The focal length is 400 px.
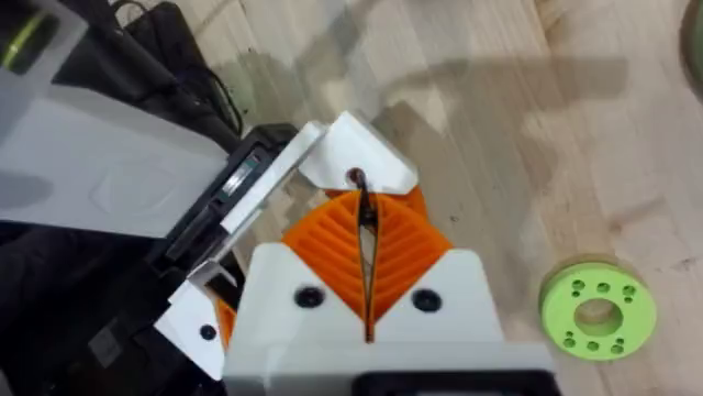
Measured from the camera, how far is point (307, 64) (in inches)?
14.86

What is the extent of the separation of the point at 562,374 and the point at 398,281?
1.156ft

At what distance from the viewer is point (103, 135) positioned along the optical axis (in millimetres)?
150

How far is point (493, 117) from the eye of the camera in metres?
0.35

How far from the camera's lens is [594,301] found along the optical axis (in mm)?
370

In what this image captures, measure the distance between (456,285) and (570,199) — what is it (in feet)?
0.89

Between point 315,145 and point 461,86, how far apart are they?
0.635 feet

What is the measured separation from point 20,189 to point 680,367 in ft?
1.66

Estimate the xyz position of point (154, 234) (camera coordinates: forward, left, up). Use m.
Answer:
(0.203, 0.102, -0.022)

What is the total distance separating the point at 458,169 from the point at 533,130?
7.1 centimetres

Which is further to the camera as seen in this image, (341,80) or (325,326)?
(341,80)

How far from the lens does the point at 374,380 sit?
97 millimetres

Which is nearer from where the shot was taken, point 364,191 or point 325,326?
point 325,326

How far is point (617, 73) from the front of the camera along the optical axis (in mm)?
319

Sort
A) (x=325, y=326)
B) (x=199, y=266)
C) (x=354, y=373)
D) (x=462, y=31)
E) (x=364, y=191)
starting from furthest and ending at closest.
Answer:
(x=462, y=31), (x=199, y=266), (x=364, y=191), (x=325, y=326), (x=354, y=373)

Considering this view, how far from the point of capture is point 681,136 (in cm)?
32.1

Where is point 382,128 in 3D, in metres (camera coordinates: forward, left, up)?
(0.376, -0.025, 0.060)

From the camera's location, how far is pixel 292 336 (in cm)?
11.7

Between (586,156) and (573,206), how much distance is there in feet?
0.15

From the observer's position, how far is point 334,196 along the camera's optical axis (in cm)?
22.8

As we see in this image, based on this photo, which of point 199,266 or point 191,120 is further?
point 199,266

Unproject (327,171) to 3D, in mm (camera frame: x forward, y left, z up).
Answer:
(211, 15, 11)

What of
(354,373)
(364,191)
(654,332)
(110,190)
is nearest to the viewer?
(354,373)
